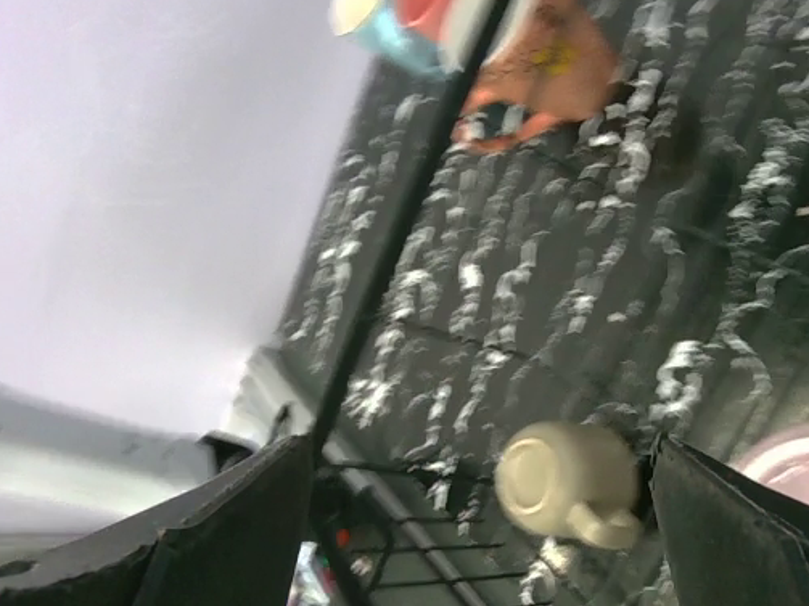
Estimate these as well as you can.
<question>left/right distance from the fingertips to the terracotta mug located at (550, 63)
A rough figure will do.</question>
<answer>right: 0.05 metres</answer>
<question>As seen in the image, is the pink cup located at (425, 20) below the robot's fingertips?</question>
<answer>no</answer>
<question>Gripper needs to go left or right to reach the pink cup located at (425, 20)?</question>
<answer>left</answer>
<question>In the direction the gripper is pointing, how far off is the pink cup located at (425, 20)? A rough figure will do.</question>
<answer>approximately 0.40 metres</answer>
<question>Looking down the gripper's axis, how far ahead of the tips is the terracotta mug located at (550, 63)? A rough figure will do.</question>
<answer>approximately 0.32 metres</answer>
